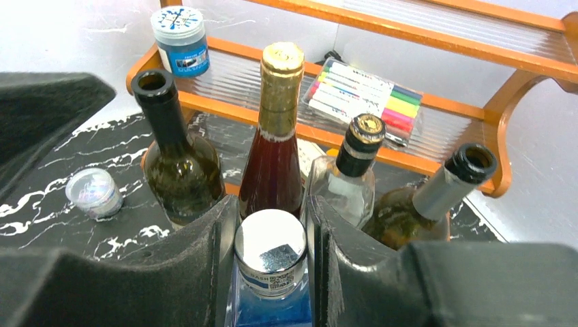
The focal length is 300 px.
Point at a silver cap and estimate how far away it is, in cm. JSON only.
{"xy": [270, 235], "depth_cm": 13.2}
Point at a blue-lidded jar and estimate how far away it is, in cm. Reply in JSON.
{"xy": [177, 20], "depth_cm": 36.6}
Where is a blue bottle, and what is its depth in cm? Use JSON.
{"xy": [270, 285], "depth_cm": 12.9}
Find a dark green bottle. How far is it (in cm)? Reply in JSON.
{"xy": [181, 167], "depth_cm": 27.2}
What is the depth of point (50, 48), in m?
0.441
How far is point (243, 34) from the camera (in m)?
0.598
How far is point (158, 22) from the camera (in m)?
0.362
